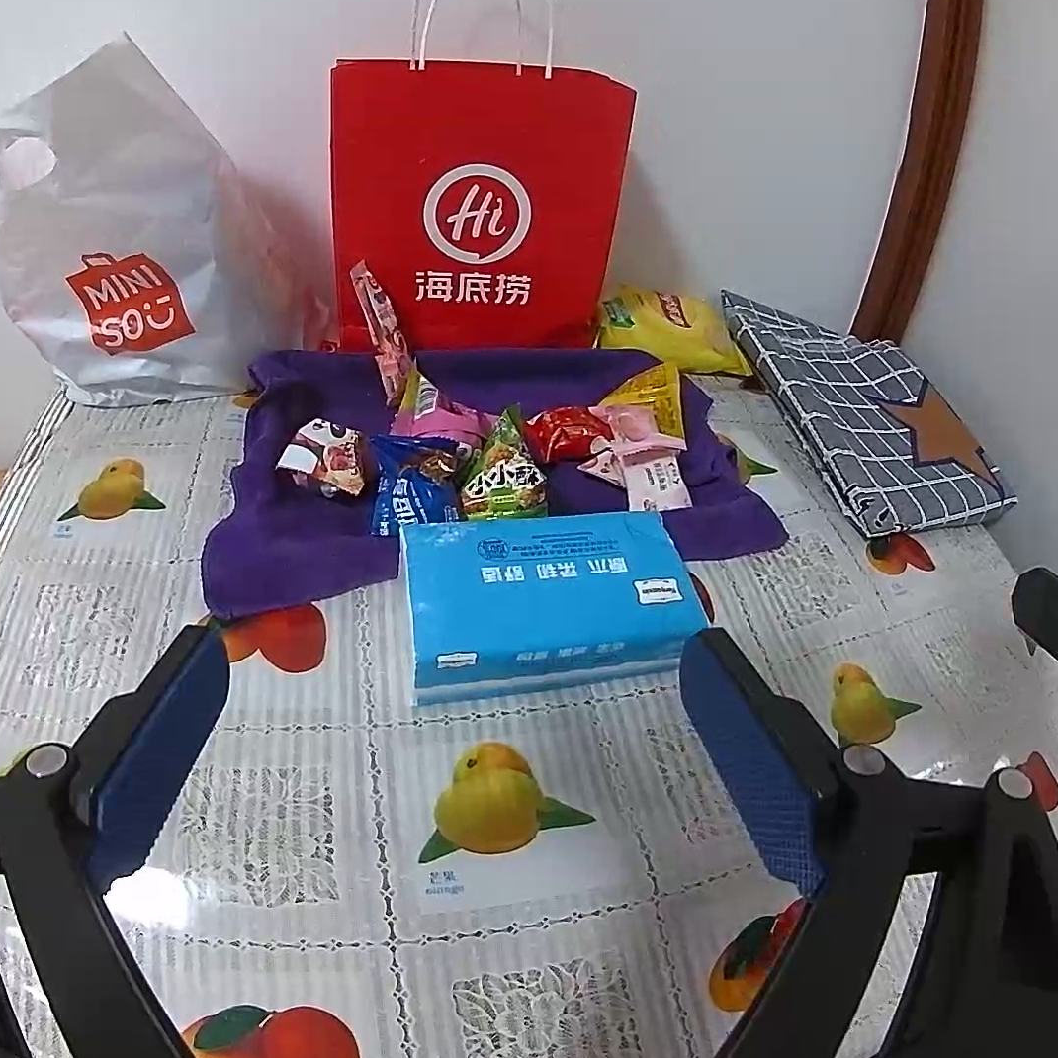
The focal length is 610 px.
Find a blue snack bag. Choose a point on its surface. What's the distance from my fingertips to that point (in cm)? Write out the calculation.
Where the fingertips would meet: at (453, 625), depth ≈ 13.1 cm
Blue snack bag: at (417, 470), depth ≈ 34.9 cm
Ahead = object depth - fingertip depth = 34.9 - 13.1 = 21.8 cm
Right of the fingertips ≈ -2.1 cm
Down from the fingertips ≈ -3.3 cm
Total distance = sqrt(ahead^2 + right^2 + down^2) = sqrt(21.8^2 + (-2.1)^2 + (-3.3)^2) = 22.1 cm
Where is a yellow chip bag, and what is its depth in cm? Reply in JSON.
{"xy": [675, 326], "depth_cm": 56.8}
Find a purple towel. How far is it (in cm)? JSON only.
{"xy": [292, 546], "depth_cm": 33.5}
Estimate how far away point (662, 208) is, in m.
0.578
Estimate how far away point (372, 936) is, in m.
0.206
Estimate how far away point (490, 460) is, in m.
0.367
